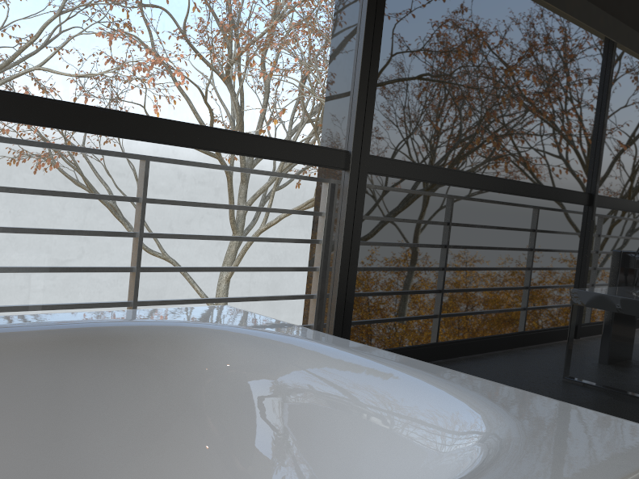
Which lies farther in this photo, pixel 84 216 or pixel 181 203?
pixel 181 203

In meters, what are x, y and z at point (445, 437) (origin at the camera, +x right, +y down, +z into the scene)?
(0.23, 0.36, 1.31)

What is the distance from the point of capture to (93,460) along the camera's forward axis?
1.58m

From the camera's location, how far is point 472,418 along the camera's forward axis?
1299 mm

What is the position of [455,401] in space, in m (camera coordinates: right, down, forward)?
(0.26, 0.31, 1.38)

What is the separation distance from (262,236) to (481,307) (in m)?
2.35

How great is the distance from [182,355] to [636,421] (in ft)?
5.33

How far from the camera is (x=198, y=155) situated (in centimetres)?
457

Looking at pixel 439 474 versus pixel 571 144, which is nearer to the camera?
pixel 439 474

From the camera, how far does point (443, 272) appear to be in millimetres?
3026

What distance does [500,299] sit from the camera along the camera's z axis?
2833mm

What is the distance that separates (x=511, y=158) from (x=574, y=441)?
5.93 feet

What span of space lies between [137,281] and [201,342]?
4179mm

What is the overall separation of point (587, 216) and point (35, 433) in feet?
6.46

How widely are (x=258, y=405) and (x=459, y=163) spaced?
1.65m

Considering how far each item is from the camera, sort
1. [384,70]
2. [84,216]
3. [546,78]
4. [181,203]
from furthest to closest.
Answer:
[181,203], [84,216], [384,70], [546,78]

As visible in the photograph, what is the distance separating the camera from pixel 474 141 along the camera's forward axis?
9.63ft

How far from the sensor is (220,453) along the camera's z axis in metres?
1.67

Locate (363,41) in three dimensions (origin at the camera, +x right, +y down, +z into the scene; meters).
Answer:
(0.20, -0.91, 3.29)

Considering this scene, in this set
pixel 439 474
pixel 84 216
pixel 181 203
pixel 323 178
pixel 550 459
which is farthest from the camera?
pixel 323 178

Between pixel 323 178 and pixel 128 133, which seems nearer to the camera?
pixel 128 133

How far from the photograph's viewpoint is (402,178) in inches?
126

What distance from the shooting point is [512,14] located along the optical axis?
9.29ft
